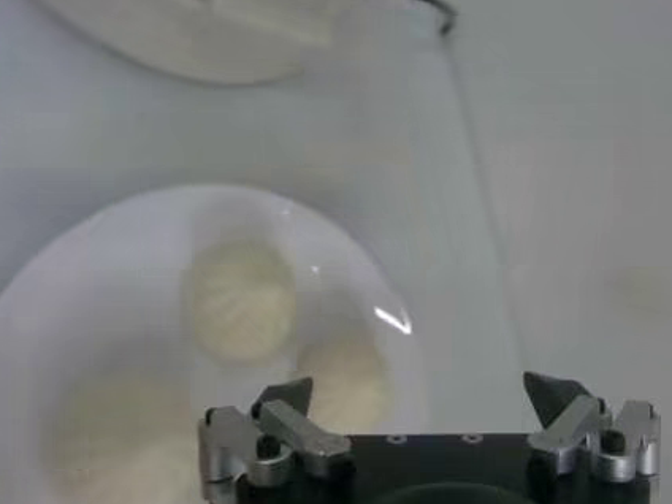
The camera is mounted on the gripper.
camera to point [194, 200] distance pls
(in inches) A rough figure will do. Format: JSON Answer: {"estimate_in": 14}
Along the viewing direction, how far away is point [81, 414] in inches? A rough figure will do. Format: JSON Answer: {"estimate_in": 12}
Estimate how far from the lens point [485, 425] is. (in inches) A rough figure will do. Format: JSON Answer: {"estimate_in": 20}
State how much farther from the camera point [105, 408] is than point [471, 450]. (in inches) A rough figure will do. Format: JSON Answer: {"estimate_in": 6}
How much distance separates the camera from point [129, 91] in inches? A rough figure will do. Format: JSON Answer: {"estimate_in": 15}
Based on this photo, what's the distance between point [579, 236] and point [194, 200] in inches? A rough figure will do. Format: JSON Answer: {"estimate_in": 15}
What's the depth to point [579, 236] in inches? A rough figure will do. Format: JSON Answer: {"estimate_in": 20}
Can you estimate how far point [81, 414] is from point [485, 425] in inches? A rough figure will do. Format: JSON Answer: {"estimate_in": 14}
